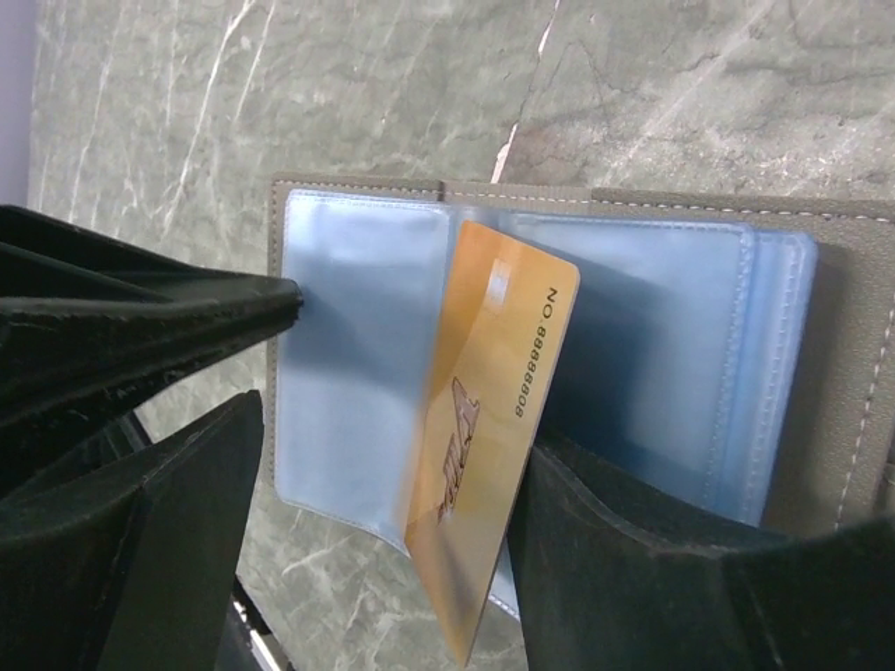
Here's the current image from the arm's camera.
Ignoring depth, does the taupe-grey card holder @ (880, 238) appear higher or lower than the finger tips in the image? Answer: Higher
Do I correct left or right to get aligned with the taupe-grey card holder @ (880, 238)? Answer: Right
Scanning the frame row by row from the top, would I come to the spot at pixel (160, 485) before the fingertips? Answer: No
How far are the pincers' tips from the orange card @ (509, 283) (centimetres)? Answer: 4.9cm
